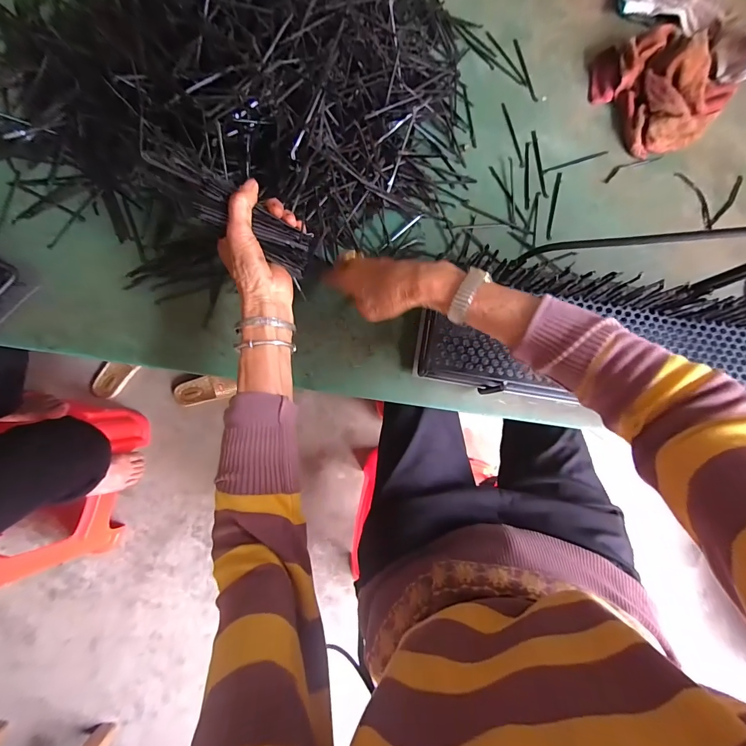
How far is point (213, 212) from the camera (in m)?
0.351
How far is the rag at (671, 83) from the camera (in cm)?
52.4
